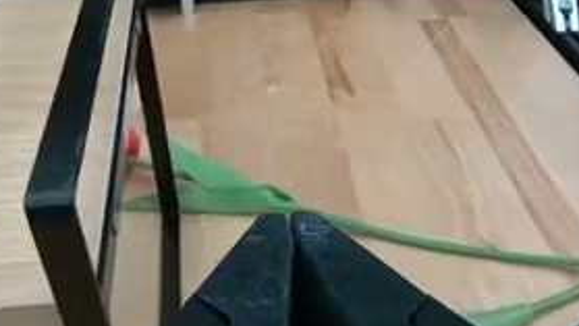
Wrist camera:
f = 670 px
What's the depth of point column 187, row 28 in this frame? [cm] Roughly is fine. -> 61
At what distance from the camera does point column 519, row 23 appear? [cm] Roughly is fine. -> 61
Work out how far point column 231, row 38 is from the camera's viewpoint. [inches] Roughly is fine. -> 23
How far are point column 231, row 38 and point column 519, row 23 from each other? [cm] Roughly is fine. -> 25
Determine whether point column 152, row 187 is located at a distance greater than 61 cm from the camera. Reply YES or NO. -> NO
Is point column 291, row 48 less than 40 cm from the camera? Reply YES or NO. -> NO
